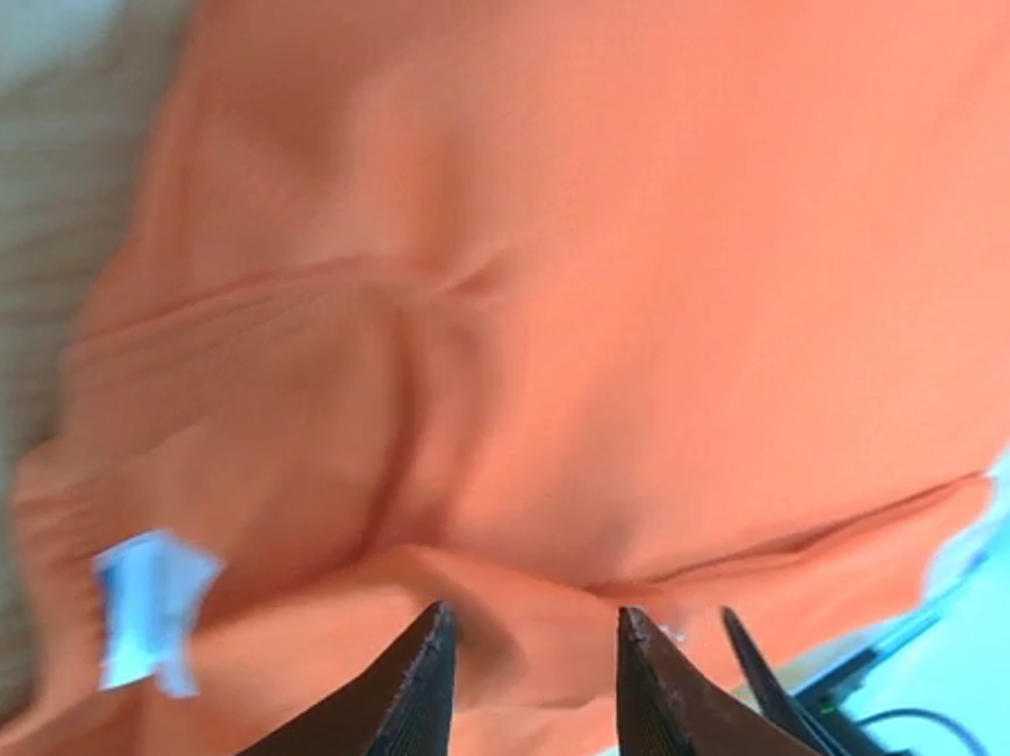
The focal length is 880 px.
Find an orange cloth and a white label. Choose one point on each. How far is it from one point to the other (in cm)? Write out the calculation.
Orange cloth: at (547, 293), depth: about 17.5 cm
White label: at (156, 577), depth: about 14.7 cm
Gap in the image plane: about 8.5 cm
Depth gap = 17.5 - 14.7 = 2.8 cm
Distance = sqrt(gap in the image plane^2 + depth gap^2) = sqrt(8.5^2 + 2.8^2) = 8.9 cm
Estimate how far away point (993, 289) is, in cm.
36.1
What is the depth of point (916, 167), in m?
0.251
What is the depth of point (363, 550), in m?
0.194
